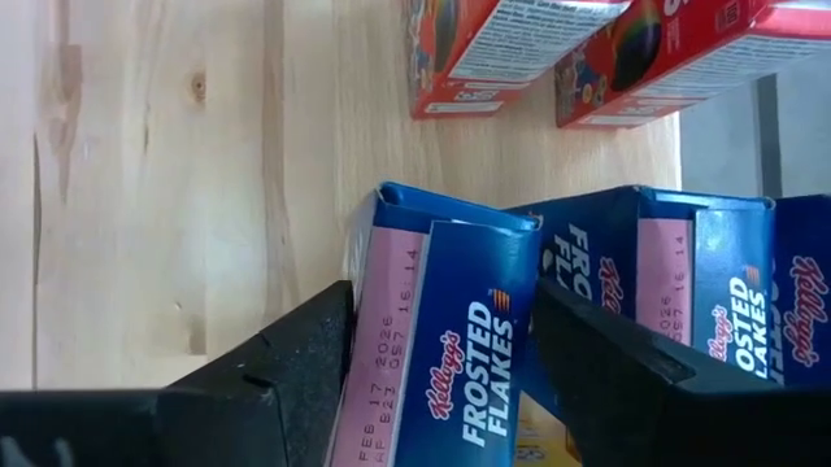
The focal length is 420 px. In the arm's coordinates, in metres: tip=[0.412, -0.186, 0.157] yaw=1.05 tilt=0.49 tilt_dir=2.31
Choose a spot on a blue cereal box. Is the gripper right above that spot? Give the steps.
Blue cereal box: at (448, 339)
Going straight down, the gripper lands at: (454, 302)
Error right in the picture ~ -0.007 m
Error up in the picture ~ -0.006 m
Picture right, in the arm's axes = (cos(yaw), sin(yaw)) = (cos(1.05), sin(1.05)) = (0.498, 0.867)
Picture up, in the arm's axes = (-sin(yaw), cos(yaw)) = (-0.867, 0.498)
Move = error right * picture right + error up * picture up = -0.007 * (0.498, 0.867) + (-0.006) * (-0.867, 0.498) = (0.002, -0.009) m
Target = tip + move = (0.412, -0.186) + (0.002, -0.009) = (0.414, -0.195) m
Length of the move = sqrt(0.002**2 + (-0.009)**2) = 0.009 m
Lined up (within 0.02 m)? 0.009 < 0.02, so yes
